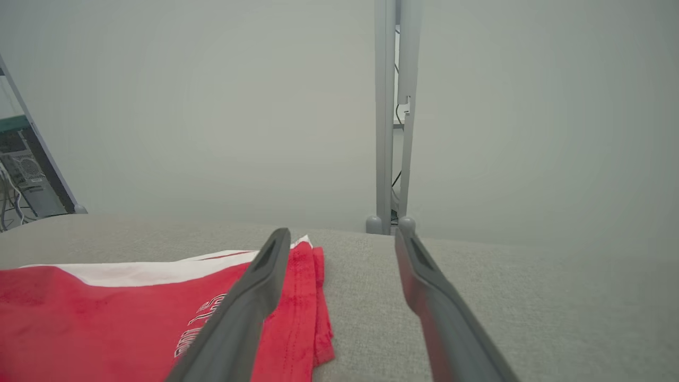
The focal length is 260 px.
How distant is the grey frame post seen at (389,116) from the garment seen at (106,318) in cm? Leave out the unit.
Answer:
50.9
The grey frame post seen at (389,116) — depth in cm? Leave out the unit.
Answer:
52.1
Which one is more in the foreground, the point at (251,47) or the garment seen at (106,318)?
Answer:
garment seen at (106,318)
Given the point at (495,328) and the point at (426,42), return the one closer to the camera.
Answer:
point at (495,328)
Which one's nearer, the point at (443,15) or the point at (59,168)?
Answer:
point at (443,15)
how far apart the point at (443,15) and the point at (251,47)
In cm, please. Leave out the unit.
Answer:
35.9
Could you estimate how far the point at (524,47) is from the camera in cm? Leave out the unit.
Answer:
41.3
